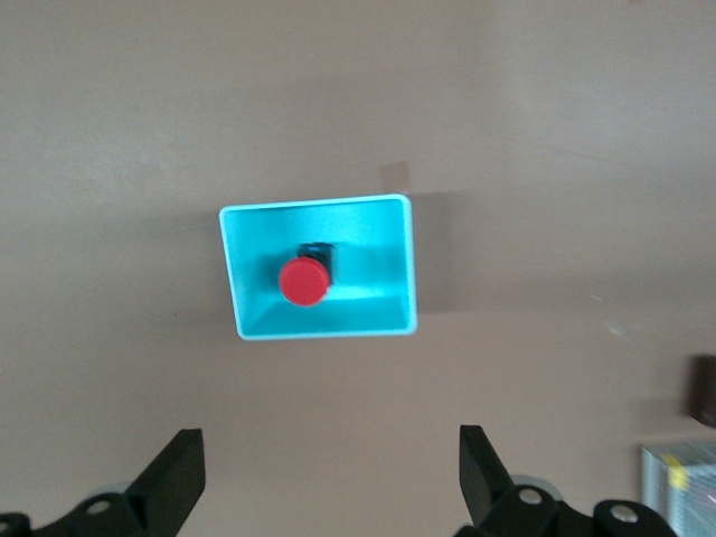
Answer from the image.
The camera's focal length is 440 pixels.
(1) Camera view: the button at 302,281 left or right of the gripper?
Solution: Going by the photo, left.
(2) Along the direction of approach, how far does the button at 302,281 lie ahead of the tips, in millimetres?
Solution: 169 millimetres forward.
